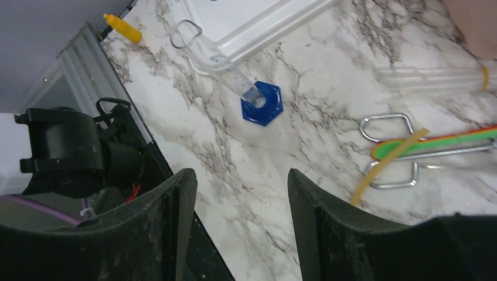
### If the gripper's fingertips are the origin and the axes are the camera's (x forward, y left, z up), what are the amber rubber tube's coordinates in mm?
(101, -140, -1)

